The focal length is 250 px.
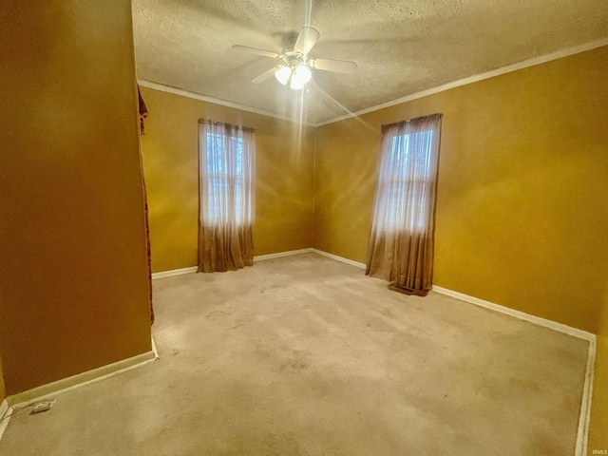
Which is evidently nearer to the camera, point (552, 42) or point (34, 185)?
point (34, 185)

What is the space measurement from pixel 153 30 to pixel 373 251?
3423 mm

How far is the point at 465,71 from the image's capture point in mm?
2664

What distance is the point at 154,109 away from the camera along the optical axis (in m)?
3.24

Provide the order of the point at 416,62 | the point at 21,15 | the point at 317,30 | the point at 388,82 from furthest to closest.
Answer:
the point at 388,82 > the point at 416,62 > the point at 317,30 > the point at 21,15

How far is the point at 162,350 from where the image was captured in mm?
1955

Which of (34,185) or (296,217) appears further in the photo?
(296,217)

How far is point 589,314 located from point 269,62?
148 inches

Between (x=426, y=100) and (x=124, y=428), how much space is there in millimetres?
4081

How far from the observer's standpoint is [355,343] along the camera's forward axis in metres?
2.10

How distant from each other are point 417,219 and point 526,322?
148 cm

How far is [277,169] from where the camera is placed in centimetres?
447

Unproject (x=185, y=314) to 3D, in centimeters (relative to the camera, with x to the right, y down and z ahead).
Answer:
(-117, 86, 252)

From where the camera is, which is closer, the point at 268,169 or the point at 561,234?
the point at 561,234

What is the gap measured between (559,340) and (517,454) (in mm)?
1526

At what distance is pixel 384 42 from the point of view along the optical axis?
2.15 meters

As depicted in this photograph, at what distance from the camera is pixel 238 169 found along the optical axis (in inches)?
154

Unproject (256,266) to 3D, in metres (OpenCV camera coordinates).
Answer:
(-0.78, 0.63, 4.16)

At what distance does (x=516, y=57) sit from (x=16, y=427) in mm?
4453

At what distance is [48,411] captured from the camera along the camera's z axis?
1.41m

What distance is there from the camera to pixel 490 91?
2662 mm

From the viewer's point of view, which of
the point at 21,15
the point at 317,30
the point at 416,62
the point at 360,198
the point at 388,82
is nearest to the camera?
the point at 21,15

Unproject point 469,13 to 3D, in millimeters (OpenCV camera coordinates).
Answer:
(1164, -1504, 1785)
